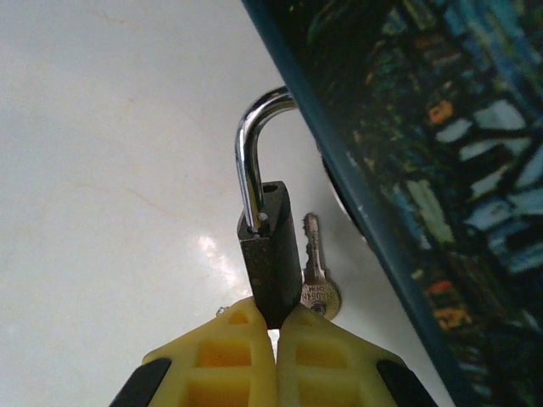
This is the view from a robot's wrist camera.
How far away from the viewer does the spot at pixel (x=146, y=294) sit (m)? About 0.159 meters from the camera.
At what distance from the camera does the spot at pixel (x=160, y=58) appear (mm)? I'd estimate 157 millimeters.
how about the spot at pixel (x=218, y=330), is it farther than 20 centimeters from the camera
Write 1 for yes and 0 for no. 0
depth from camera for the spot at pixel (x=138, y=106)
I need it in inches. The spot at pixel (x=138, y=106) sits about 6.4 inches away.
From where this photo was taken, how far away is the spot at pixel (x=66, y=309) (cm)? Its depth is about 18.5 centimeters.
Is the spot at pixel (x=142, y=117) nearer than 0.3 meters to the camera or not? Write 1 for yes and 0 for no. 1
